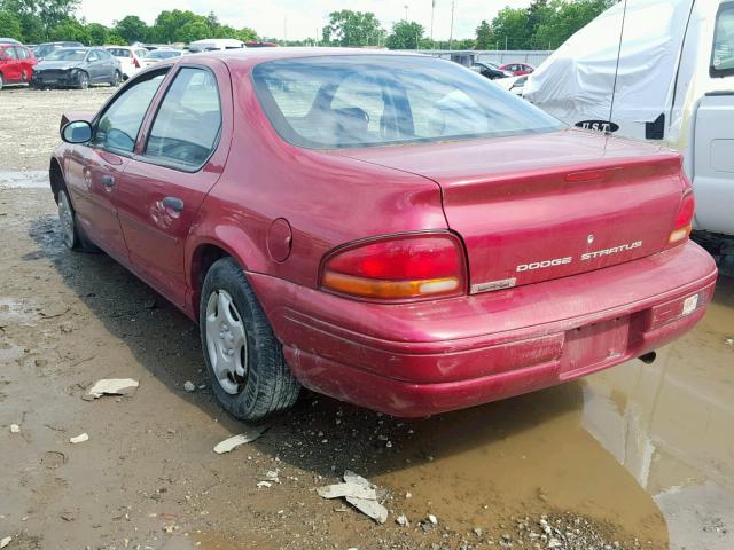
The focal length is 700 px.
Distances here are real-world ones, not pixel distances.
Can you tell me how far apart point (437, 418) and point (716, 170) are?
262cm

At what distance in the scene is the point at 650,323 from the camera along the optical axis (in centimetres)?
261

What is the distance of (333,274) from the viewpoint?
2.32 m

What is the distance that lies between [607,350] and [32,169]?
29.7 ft

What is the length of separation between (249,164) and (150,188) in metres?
0.93

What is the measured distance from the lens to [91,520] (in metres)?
2.44

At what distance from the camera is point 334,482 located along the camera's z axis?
2641 mm

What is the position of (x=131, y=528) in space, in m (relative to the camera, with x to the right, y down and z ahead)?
(-0.81, 0.87, 2.39)

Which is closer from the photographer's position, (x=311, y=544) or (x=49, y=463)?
(x=311, y=544)

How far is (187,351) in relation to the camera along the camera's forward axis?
12.5ft

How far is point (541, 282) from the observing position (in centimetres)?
243

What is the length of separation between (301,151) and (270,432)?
3.95ft

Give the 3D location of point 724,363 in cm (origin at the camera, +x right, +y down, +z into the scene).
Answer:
(188, 47, 367)

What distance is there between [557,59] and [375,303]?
16.0 ft

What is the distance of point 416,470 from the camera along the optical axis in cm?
273

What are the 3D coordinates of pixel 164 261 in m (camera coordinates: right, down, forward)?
(-1.02, -0.07, 3.52)

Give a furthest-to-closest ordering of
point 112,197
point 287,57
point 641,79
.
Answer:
point 641,79
point 112,197
point 287,57

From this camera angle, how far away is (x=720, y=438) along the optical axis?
117 inches

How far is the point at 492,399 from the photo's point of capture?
2387 millimetres

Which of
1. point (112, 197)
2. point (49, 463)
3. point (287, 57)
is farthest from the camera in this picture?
point (112, 197)

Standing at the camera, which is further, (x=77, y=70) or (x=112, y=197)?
(x=77, y=70)

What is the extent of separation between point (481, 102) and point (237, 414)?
1834 millimetres
